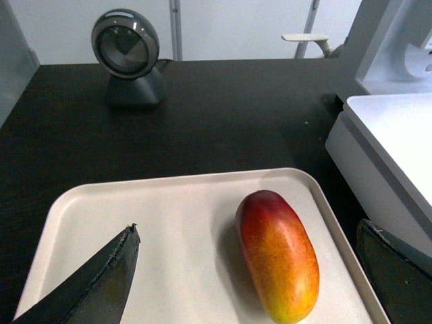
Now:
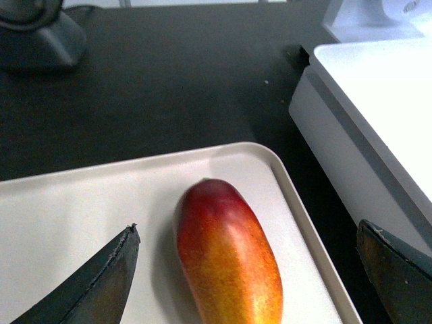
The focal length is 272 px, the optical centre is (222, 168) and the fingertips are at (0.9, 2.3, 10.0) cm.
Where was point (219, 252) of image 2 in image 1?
[273, 237]
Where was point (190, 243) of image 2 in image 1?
[251, 231]
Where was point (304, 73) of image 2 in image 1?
[339, 117]
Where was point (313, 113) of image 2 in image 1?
[346, 148]
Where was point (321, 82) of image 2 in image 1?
[353, 124]
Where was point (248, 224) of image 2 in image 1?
[294, 221]
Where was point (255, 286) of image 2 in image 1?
[299, 263]
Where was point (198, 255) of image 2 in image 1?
[257, 239]
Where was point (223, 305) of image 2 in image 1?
[275, 274]
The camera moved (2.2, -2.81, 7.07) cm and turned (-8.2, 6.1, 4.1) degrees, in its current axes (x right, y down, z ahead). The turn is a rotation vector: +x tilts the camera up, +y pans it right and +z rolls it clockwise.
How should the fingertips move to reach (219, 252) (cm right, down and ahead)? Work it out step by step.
In image 1: (273, 237)
Lens distortion: small
With the camera's turn undone = (273, 237) rotated by (8.2, -6.1, -4.1) degrees = (246, 193)
Parallax in y = 193 - 252 = -59 px
Pixels from centre = 193 - 168 = 25 px
Depth = (focal length * move down - pixels from centre * move ahead) / parallax = (272 * (-2.81) - 25 * 7.07) / (-59) = (-764.32 - 176.75) / (-59) = -941.07 / (-59) = 16.0 cm
Right of the camera = (x - centre x) * depth / focal length = (219 - 222) * 16.0 / 272 = -0.2 cm
Down from the camera = (y - centre y) * depth / focal length = (252 - 168) * 16.0 / 272 = 4.9 cm
Offset = (right, down, depth) - fingertips = (-0.2, 4.9, 16.0) - (0.9, 2.3, 10.0) = (-1.1, 2.6, 6.0) cm
Between the fingers? no
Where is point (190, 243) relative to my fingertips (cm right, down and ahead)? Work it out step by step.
In image 1: (251, 231)
Lens distortion: small
With the camera's turn undone = (251, 231) rotated by (8.2, -6.1, -4.1) degrees = (225, 190)
Parallax in y = 190 - 243 = -53 px
Pixels from centre = 190 - 168 = 22 px
Depth = (focal length * move down - pixels from centre * move ahead) / parallax = (272 * (-2.81) - 22 * 7.07) / (-53) = (-764.32 - 155.54) / (-53) = -919.86 / (-53) = 17.4 cm
Right of the camera = (x - centre x) * depth / focal length = (190 - 222) * 17.4 / 272 = -2.0 cm
Down from the camera = (y - centre y) * depth / focal length = (243 - 168) * 17.4 / 272 = 4.8 cm
Offset = (right, down, depth) - fingertips = (-2.0, 4.8, 17.4) - (0.9, 2.3, 10.0) = (-2.9, 2.5, 7.4) cm
Between the fingers? no
